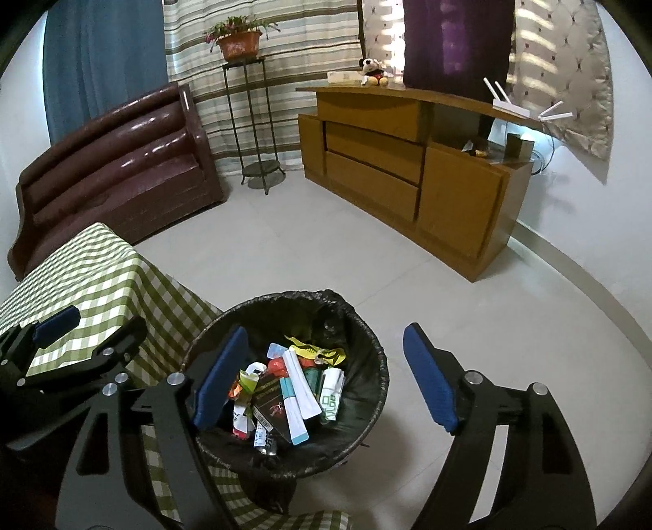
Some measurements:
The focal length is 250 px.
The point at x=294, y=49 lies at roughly one thousand three hundred twenty millimetres from the camera.
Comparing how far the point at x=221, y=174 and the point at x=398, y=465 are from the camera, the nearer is the point at x=398, y=465.
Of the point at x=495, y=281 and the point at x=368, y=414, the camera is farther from the point at x=495, y=281.
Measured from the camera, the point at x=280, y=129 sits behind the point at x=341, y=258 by five hundred fifty-eight millimetres.
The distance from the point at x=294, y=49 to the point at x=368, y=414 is two thousand forty-four millimetres.
